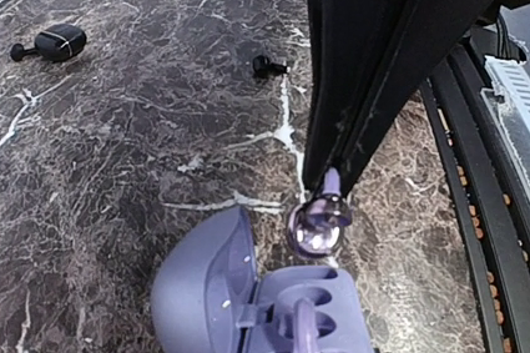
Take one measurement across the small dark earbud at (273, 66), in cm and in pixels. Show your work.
Physical size ≈ 2.9 cm
Opposite edges: (252, 66), (286, 66)
Size in pixels = 286 - 252 = 34 px
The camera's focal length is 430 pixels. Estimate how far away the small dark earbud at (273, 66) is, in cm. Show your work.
Depth = focal length · physical size / size in pixels = 430 · 2.9 / 34 = 36.7 cm
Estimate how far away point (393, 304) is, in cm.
20.8
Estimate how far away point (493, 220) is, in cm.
25.4
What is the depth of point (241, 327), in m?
0.089
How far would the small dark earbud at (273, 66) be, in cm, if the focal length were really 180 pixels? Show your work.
Depth = focal length · physical size / size in pixels = 180 · 2.9 / 34 = 15.4 cm
